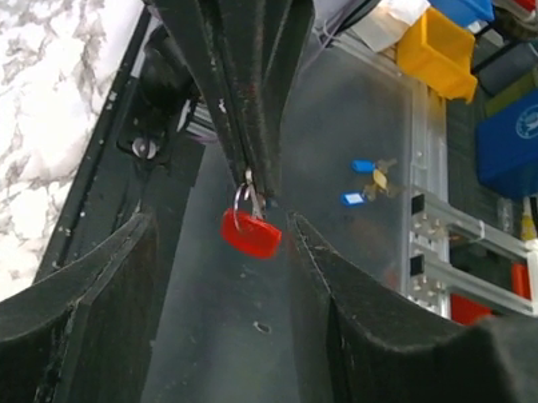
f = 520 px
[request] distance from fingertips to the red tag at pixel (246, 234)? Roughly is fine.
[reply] 0.04 meters
